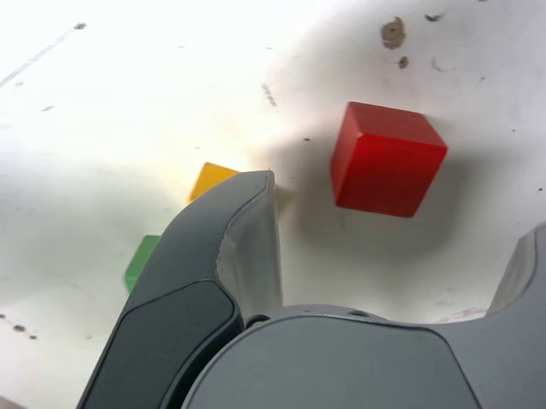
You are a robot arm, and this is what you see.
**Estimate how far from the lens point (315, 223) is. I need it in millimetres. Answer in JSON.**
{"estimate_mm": 221}

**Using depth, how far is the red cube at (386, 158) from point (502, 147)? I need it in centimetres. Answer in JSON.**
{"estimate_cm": 8.7}

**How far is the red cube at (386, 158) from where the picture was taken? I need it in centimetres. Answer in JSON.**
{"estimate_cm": 14.5}

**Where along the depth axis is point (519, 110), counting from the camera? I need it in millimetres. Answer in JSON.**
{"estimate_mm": 169}

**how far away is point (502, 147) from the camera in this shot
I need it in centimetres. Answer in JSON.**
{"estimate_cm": 18.2}

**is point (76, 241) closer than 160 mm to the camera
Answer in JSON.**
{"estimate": false}

